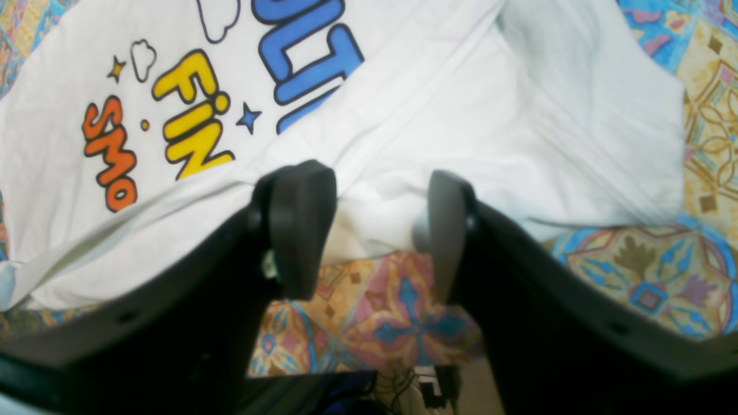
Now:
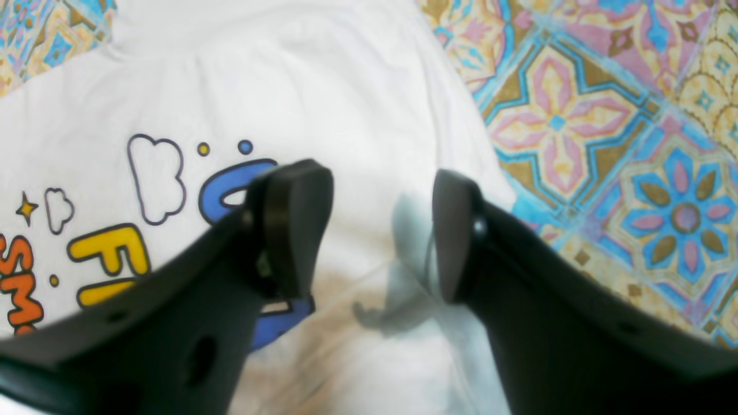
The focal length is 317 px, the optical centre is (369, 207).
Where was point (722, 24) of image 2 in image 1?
out of view
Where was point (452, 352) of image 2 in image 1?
[561, 192]
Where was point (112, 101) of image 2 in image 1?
out of view
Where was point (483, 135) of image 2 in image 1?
out of view
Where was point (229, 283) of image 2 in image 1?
on the gripper
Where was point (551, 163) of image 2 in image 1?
out of view
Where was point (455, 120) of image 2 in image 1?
out of view
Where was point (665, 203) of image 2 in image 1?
out of view
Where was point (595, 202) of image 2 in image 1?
out of view
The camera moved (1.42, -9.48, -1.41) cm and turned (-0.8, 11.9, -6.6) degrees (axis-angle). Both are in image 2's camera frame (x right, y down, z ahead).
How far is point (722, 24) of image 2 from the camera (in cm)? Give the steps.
Same point in image 1: out of view, so can't triangulate
Estimated depth ≈ 17.8 cm
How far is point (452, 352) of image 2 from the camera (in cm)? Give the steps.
Same point in image 1: (561, 192)
Lens distortion: small
With the camera's turn undone = (561, 192) rotated by (0.8, -11.9, 6.6) degrees = (481, 206)
Shift in y = 206 - 352 = -146 px
Pixels from centre = 206 - 207 = -1 px
Depth = (focal length · move down - pixels from centre · move ahead) / shift = (317 · (-9.48) - (-1) · (-1.41)) / (-146) = (-3005.16 - 1.41) / (-146) = -3006.57 / (-146) = 20.6 cm
